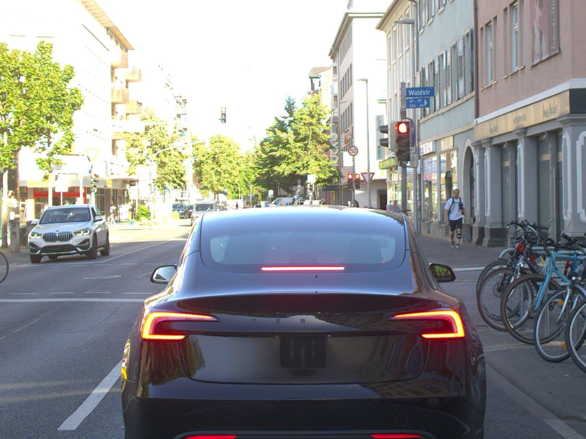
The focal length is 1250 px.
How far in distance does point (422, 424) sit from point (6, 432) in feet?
11.8

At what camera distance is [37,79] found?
53047 millimetres

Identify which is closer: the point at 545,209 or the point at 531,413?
the point at 531,413

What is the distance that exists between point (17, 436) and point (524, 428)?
333 centimetres

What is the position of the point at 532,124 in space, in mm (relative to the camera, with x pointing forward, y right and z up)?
(32114, 6144, 2412)

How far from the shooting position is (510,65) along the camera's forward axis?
3580 cm

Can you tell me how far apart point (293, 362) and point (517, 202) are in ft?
106

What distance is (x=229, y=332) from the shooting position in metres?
5.78

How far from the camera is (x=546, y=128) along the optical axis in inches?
1224

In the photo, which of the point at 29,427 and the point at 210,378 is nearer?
the point at 210,378

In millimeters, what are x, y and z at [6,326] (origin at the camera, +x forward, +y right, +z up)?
(15394, -3510, -1297)

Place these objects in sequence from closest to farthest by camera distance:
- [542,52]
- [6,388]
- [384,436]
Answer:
1. [384,436]
2. [6,388]
3. [542,52]

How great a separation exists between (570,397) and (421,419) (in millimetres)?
4123

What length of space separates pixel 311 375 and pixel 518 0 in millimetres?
30075

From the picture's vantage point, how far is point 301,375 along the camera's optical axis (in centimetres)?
574

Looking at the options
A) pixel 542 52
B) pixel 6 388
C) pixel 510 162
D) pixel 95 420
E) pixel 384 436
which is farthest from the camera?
pixel 510 162

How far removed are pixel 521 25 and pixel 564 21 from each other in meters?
5.57

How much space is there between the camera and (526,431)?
814 centimetres

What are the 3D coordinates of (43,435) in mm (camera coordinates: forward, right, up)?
(8173, -1622, -1395)

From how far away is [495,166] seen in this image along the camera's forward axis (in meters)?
39.0

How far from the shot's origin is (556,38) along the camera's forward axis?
97.2 ft

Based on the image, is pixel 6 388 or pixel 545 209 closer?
pixel 6 388

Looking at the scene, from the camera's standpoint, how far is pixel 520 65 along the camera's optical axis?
34.7 meters
